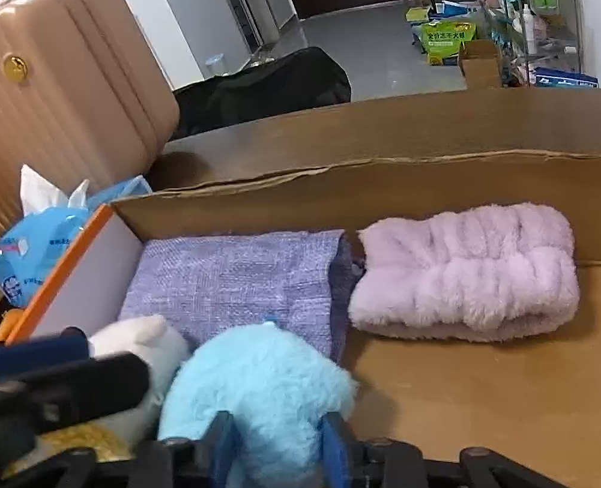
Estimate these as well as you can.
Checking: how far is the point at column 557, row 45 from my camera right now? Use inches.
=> 58.6 in
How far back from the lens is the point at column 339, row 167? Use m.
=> 0.214 m
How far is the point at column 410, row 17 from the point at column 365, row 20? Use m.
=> 1.065 m
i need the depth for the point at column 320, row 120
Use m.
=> 0.420 m
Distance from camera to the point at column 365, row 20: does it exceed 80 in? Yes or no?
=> Yes
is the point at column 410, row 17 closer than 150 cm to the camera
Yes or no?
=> No
